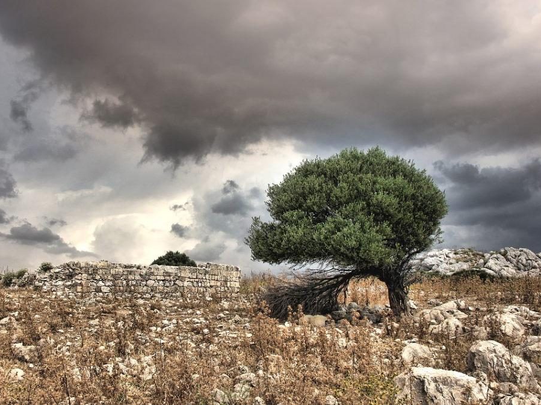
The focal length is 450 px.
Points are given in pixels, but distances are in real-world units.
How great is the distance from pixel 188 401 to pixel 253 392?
3.29ft

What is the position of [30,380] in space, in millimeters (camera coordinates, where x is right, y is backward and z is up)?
(-3949, -7408, -2927)

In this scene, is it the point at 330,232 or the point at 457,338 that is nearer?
the point at 457,338

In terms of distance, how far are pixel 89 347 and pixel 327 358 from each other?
4955 mm

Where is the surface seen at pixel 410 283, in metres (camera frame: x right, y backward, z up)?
(4.97, -16.14, -2.87)

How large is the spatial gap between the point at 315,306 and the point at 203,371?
9.57 m

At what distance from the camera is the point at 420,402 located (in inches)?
253

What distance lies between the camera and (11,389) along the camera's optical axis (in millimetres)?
7024

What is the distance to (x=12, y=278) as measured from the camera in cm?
2166

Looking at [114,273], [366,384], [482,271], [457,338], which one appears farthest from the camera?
[482,271]

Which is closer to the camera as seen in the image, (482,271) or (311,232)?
(311,232)

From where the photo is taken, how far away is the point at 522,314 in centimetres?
1489

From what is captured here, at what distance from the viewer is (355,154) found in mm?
16810

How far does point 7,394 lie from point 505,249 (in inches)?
1526

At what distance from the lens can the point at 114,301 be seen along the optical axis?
18121mm

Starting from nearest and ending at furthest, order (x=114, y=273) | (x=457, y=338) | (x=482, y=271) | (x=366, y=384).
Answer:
(x=366, y=384)
(x=457, y=338)
(x=114, y=273)
(x=482, y=271)

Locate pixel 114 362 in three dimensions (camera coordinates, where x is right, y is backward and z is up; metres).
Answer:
(-2.55, -7.38, -2.62)

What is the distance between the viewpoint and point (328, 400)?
6.50m

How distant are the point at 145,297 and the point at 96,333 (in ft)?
28.6

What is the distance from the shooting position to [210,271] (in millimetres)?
24583

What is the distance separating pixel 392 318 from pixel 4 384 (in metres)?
11.9

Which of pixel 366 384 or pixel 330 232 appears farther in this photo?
pixel 330 232

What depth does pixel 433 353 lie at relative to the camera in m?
9.99
